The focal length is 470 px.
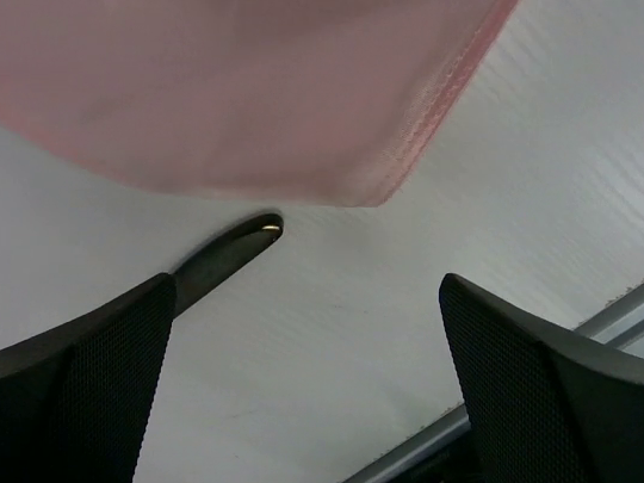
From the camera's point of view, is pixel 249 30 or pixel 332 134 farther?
pixel 332 134

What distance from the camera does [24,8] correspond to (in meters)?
0.153

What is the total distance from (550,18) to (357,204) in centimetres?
9.5

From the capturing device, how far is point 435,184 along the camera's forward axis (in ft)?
0.621

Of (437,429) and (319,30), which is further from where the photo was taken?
(437,429)

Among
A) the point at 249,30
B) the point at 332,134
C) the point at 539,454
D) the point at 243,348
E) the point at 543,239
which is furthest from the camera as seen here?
the point at 243,348

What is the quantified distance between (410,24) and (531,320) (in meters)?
0.106

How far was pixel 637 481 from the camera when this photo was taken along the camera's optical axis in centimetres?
6.5

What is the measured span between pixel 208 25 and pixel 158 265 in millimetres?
106

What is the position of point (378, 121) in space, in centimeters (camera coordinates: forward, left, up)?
(17.5, -2.1, 4.5)

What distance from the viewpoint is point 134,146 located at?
0.589 feet

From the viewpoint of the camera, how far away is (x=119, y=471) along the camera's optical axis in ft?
0.351

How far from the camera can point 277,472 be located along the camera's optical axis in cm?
29.9

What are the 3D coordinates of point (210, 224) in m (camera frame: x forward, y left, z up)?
(0.199, 0.047, 0.007)

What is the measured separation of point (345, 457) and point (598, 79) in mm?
243

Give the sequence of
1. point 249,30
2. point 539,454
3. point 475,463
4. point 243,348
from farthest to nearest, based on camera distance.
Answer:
point 475,463 → point 243,348 → point 249,30 → point 539,454

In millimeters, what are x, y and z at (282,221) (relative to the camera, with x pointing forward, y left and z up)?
(197, 17, 9)

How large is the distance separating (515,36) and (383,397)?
0.189 m

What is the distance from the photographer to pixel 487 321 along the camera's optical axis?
114mm

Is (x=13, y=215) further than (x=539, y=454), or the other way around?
(x=13, y=215)

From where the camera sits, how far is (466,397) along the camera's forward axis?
13.0 centimetres

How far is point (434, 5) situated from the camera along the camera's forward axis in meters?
0.153

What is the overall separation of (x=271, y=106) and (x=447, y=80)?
6.5 cm
